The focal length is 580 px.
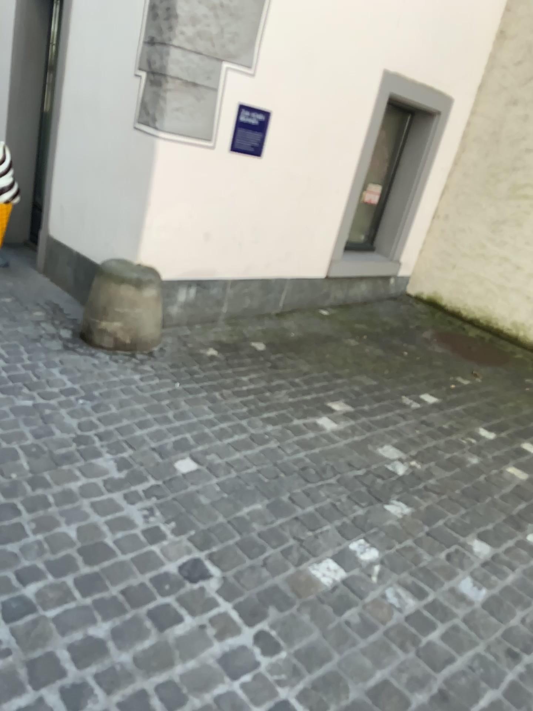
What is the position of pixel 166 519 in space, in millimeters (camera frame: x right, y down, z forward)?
(-366, 599, 2094)

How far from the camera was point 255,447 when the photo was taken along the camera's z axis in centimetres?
266

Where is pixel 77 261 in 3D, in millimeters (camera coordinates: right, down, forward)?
(-1386, -674, 4227)

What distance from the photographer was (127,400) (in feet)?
9.37

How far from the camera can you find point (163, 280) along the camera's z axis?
3572mm

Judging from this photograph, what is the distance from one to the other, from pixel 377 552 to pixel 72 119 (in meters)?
3.66

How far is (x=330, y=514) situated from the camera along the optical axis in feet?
7.51

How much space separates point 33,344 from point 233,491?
1673 millimetres

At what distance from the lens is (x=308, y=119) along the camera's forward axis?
3.90 metres

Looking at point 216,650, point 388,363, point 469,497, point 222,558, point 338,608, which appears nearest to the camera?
point 216,650

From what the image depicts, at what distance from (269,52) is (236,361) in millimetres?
1864

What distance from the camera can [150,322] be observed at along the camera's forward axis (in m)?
3.42

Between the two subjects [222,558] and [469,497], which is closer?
[222,558]

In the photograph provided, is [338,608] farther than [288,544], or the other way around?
[288,544]

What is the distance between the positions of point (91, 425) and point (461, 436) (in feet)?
6.35

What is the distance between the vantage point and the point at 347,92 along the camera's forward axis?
159 inches

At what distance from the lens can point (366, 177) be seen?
4.75 metres

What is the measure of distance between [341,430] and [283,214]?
183cm

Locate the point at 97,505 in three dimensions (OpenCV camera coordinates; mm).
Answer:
(-616, 549, 2092)

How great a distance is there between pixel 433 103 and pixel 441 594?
13.7 feet

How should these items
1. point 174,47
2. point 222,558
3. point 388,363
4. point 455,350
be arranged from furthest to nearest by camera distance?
point 455,350 → point 388,363 → point 174,47 → point 222,558

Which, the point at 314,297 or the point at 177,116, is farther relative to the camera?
the point at 314,297

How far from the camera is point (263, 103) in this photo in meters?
3.59
